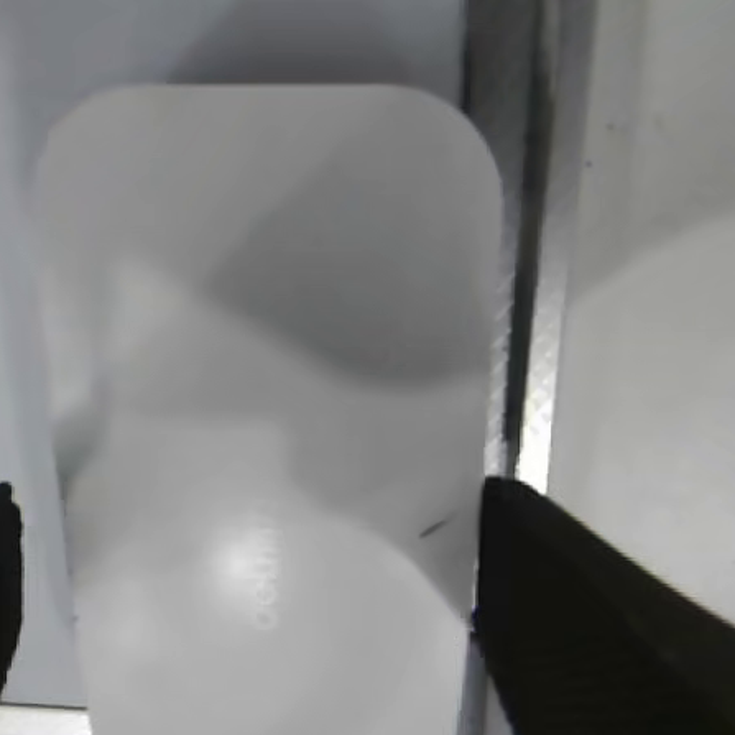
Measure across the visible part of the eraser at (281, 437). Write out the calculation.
True size ≈ 6.3 cm
Endpoints: (55, 437), (484, 437)
Size in pixels = 484 − 55 = 429 px
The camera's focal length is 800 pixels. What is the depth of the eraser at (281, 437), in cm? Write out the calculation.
Distance = focal length × true size / size in pixels = 800 × 6.3 / 429 = 11.7 cm
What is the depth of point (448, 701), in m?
0.132
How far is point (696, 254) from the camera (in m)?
0.141
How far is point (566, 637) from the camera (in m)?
0.090
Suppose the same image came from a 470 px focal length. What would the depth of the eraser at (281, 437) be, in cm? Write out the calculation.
Distance = focal length × true size / size in pixels = 470 × 6.3 / 429 = 6.9 cm
